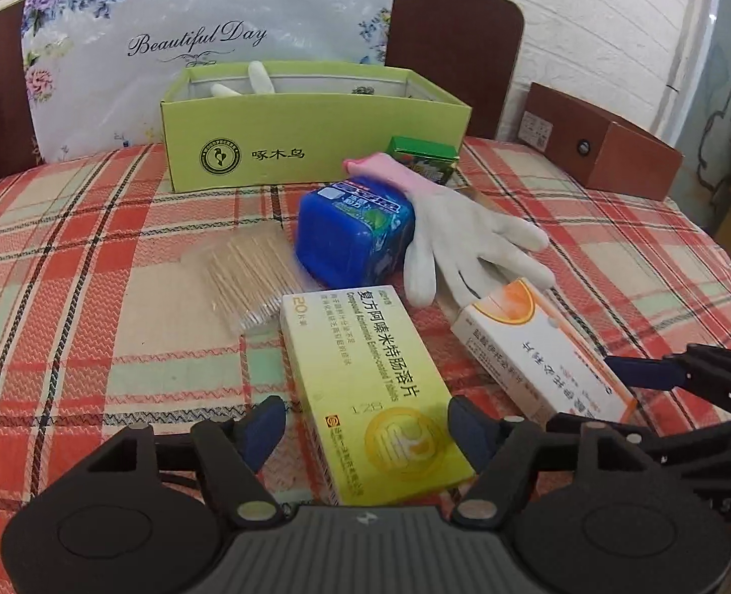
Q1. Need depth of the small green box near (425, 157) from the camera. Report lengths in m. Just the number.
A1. 0.295

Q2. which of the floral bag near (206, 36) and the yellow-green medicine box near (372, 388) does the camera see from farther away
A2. floral bag

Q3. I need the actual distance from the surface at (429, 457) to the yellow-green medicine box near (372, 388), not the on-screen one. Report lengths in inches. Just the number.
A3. 1.6

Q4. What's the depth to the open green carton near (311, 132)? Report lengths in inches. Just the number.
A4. 11.6

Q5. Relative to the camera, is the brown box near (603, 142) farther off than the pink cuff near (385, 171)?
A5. Yes.

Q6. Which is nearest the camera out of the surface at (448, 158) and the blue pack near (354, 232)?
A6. blue pack near (354, 232)

